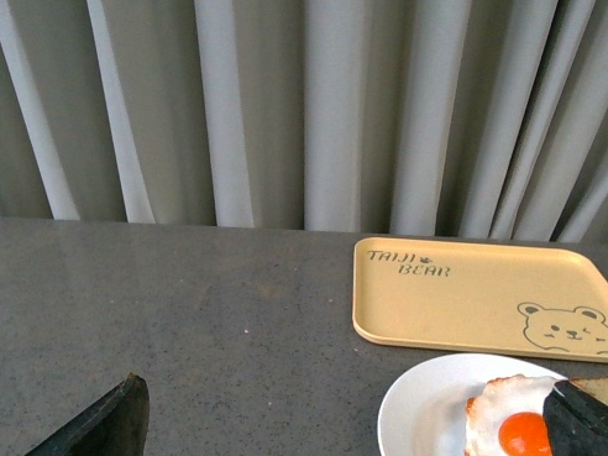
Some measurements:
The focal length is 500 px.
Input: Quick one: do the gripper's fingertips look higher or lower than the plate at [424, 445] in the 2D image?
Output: Higher
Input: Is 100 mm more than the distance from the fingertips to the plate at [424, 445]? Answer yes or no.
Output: No
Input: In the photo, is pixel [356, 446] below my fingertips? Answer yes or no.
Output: Yes
